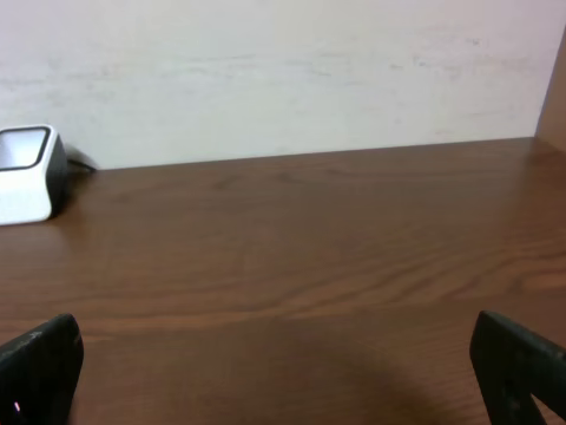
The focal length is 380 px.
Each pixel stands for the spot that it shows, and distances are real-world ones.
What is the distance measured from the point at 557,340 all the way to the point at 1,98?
2.260 feet

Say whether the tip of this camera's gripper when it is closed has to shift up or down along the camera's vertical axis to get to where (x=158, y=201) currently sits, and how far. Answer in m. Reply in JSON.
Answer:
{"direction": "up", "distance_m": 0.049}

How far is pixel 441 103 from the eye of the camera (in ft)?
1.989

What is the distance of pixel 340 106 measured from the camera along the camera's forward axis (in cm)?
58.7

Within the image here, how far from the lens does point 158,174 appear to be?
0.568 metres

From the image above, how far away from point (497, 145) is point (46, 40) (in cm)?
68.8

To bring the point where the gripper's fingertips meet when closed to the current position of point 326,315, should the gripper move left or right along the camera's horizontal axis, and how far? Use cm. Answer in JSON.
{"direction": "right", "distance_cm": 3.9}

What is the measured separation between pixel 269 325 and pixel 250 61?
377mm

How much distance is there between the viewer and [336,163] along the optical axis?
23.14 inches

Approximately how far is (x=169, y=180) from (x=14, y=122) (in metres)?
0.235

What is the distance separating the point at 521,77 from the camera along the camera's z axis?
0.602m

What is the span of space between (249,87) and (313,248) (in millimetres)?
276

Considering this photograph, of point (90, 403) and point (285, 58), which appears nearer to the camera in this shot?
point (90, 403)

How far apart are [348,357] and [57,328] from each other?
0.240 m

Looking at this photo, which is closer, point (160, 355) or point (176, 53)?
point (160, 355)

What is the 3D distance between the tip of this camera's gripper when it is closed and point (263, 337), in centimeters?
21.9

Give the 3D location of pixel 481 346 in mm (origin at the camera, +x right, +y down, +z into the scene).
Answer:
(48, 33, 94)

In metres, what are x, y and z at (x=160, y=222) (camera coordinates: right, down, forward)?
(-0.147, 0.012, 0.455)

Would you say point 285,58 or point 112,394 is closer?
point 112,394

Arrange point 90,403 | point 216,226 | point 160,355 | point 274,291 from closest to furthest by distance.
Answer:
point 90,403 < point 160,355 < point 274,291 < point 216,226

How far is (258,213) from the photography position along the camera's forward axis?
469mm

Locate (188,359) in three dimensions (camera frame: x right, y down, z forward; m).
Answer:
(-0.072, 0.111, 0.287)

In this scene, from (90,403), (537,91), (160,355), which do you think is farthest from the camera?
(537,91)

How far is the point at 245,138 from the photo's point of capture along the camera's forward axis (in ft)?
1.940

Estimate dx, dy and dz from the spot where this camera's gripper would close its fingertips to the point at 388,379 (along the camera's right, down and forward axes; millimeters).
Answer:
(77, 83, 176)

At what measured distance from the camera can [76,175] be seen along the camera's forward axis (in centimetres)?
57.0

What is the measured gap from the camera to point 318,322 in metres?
0.317
